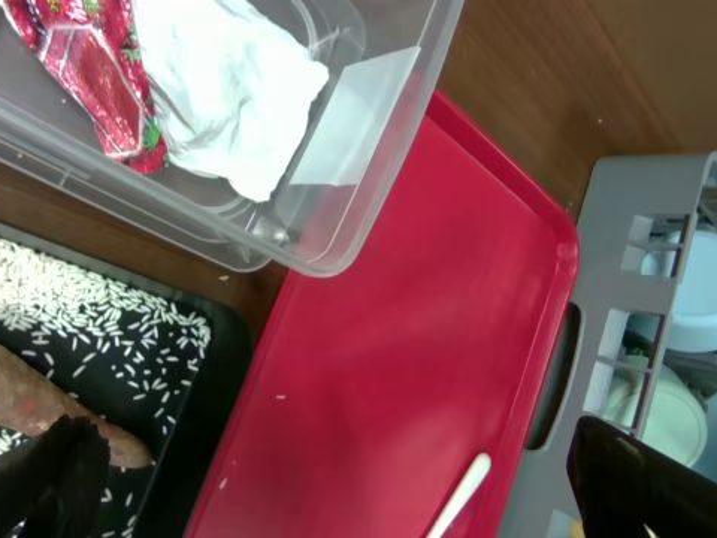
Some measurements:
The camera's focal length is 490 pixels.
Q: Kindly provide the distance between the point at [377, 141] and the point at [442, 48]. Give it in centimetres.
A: approx. 5.6 centimetres
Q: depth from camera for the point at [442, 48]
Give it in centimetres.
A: approx. 23.5 centimetres
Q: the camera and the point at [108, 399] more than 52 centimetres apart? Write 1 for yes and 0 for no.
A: 0
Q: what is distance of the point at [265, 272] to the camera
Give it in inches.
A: approx. 11.8 inches
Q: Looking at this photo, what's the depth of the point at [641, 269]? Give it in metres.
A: approx. 0.455 metres
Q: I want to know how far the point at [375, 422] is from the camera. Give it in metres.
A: approx. 0.362 metres
